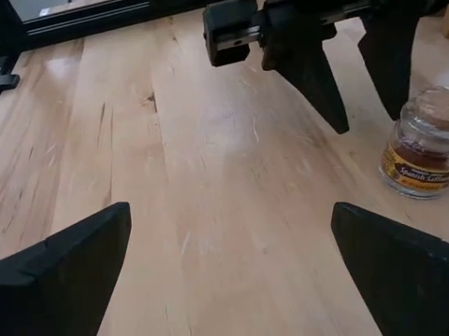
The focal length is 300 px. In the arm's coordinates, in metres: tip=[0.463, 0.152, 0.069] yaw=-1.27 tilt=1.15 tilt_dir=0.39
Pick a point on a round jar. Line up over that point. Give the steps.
Round jar: at (441, 126)
Spot straight below the gripper: (252, 299)
Offset right in the picture ≈ 0.111 m
Offset up in the picture ≈ 0.064 m
Picture right, in the arm's axes = (cos(yaw), sin(yaw)) = (cos(-1.27), sin(-1.27)) = (0.296, -0.955)
Picture up, in the arm's axes = (-sin(yaw), cos(yaw)) = (0.955, 0.296)
Move = offset right * picture right + offset up * picture up = 0.111 * (0.296, -0.955) + 0.064 * (0.955, 0.296) = (0.094, -0.087) m
Goal = tip + move = (0.463, 0.152) + (0.094, -0.087) = (0.557, 0.065) m
Distance to move = sqrt(0.094^2 + (-0.087)^2) = 0.128 m
Lined up already (within 0.02 m)? 0.128 >= 0.02, so no
